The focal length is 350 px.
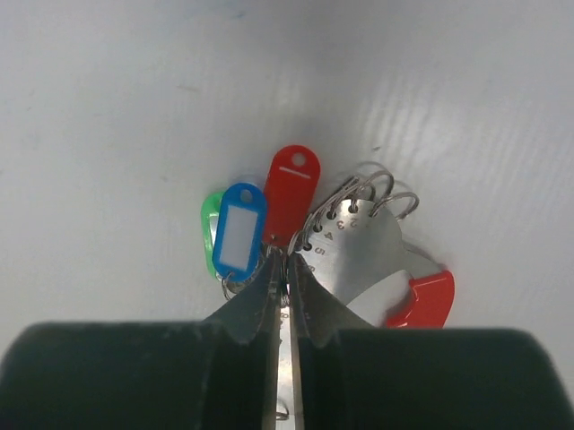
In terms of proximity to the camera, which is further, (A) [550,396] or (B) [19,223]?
(B) [19,223]

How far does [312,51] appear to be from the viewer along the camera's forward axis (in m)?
0.141

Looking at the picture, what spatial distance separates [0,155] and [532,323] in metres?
0.278

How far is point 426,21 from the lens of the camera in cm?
13.3

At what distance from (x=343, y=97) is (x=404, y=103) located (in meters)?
0.025

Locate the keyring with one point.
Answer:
[354, 255]

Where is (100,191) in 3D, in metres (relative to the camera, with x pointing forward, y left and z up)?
(0.173, 0.093, 0.014)

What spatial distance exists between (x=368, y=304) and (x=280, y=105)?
0.339 feet

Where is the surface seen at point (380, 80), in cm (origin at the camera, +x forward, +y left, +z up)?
(14.2, -3.8, 5.7)

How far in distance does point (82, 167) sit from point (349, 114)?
0.425ft

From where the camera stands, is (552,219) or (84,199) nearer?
(552,219)

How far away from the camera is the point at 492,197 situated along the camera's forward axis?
6.03 inches

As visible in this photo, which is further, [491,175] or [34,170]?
[34,170]

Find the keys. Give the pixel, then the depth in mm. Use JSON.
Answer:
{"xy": [291, 192], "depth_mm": 153}

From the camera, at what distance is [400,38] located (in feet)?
0.445

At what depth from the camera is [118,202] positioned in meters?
0.174

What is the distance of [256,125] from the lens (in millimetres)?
154

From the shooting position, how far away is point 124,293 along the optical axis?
0.636ft

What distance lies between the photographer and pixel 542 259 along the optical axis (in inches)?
6.32
